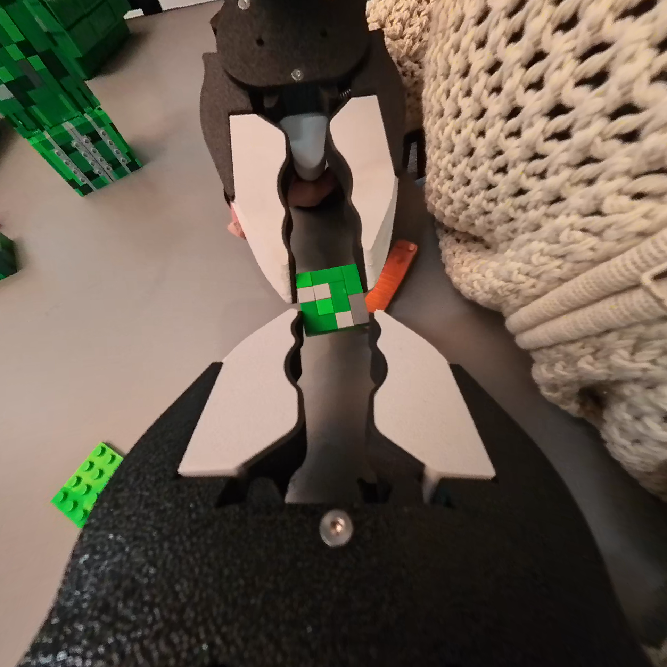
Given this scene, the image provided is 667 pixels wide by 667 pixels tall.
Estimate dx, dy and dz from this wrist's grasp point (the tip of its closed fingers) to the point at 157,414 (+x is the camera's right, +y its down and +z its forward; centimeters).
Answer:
(-10.4, 5.7, 1.9)

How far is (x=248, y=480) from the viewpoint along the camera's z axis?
6.3cm

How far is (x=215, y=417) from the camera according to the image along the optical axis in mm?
74

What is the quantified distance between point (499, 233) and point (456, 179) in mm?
30

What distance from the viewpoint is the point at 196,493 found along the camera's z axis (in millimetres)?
58

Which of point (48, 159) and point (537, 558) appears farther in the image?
point (48, 159)

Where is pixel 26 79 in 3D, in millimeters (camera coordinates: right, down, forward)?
(-240, -199, 219)

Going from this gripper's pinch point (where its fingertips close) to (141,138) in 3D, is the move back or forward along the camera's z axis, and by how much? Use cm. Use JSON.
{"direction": "forward", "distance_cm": 17.7}

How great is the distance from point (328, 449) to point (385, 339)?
0.246ft

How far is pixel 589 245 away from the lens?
7.4cm

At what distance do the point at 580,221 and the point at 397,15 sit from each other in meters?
0.193

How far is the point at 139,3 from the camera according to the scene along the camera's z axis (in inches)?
21.04

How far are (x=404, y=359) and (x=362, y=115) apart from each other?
121 millimetres

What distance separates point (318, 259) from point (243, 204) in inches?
3.30

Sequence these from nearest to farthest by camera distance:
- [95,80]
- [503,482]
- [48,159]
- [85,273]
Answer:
[503,482] < [85,273] < [48,159] < [95,80]

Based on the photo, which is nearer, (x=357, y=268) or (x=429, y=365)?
(x=429, y=365)

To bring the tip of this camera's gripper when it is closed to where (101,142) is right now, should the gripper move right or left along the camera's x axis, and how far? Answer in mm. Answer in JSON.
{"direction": "left", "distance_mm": 216}

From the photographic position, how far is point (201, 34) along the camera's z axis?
1.554 ft

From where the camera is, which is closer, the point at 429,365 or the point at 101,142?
the point at 429,365

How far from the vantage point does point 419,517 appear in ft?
0.167

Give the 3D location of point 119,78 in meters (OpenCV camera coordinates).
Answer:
(-0.315, -0.376, 0.413)

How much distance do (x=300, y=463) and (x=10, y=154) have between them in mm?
508

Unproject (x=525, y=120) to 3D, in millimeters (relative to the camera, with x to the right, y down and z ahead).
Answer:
(55, -61, 80)

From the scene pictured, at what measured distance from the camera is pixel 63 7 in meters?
0.360

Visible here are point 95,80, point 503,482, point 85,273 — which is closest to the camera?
point 503,482

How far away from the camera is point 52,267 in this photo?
230mm

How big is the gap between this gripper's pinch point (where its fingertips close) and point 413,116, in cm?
18.4
